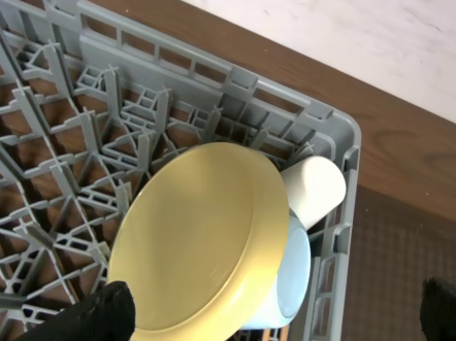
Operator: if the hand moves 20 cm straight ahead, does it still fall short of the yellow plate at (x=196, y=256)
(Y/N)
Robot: N
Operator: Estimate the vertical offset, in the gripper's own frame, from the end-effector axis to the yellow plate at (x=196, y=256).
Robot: 85 mm down
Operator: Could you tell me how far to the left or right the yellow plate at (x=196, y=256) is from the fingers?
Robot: 55 mm to the left
